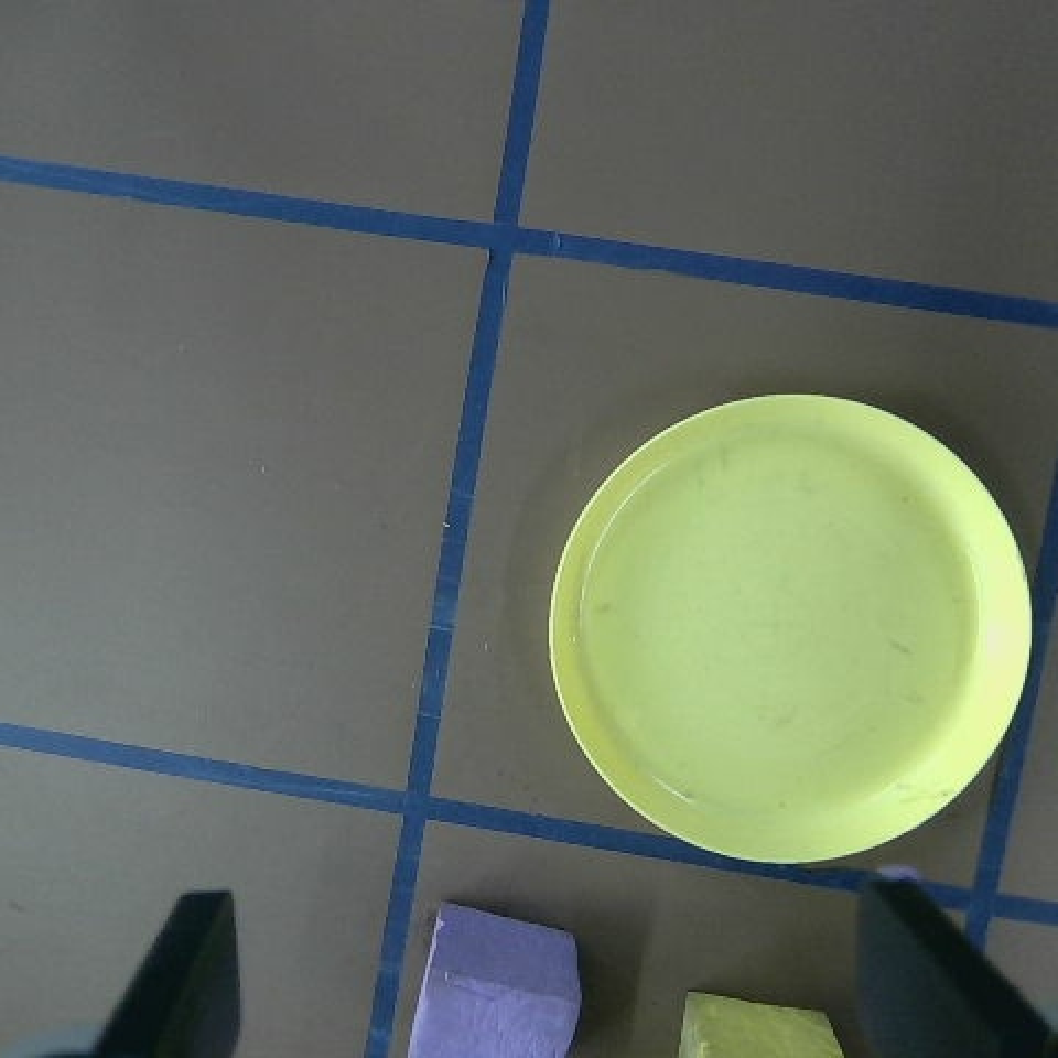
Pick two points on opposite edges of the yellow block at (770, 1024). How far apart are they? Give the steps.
Actual size ~ 6.1 cm
Edge pixels: (684, 1024), (829, 1024)
Apparent size = 829 - 684 = 145 px
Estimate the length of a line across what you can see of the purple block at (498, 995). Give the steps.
Actual size ~ 5.8 cm
Edge pixels: (423, 979), (578, 1013)
Apparent size = sqrt((578 - 423)**2 + (1013 - 979)**2) = 159 px
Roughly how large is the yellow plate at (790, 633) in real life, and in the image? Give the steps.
Actual size ~ 18.4 cm
Edge pixels: (622, 796), (958, 459)
Apparent size = sqrt((958 - 622)**2 + (796 - 459)**2) = 476 px
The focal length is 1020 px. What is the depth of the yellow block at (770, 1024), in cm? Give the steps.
Depth = focal length * actual size / apparent size = 1020 * 6.1 / 145 = 42.9 cm
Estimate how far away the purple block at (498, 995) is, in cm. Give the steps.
Depth = focal length * actual size / apparent size = 1020 * 5.8 / 159 = 37.2 cm
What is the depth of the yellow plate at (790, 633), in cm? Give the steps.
Depth = focal length * actual size / apparent size = 1020 * 18.4 / 476 = 39.4 cm
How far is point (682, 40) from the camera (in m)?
0.40
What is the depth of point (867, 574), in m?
0.41
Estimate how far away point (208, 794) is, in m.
0.44
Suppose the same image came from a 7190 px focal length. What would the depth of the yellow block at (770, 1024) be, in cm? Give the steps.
Depth = focal length * actual size / apparent size = 7190 * 6.1 / 145 = 302.5 cm
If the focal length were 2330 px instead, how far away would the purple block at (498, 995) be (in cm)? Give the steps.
Depth = focal length * actual size / apparent size = 2330 * 5.8 / 159 = 85.0 cm
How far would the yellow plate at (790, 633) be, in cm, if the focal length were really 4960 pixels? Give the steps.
Depth = focal length * actual size / apparent size = 4960 * 18.4 / 476 = 191.7 cm
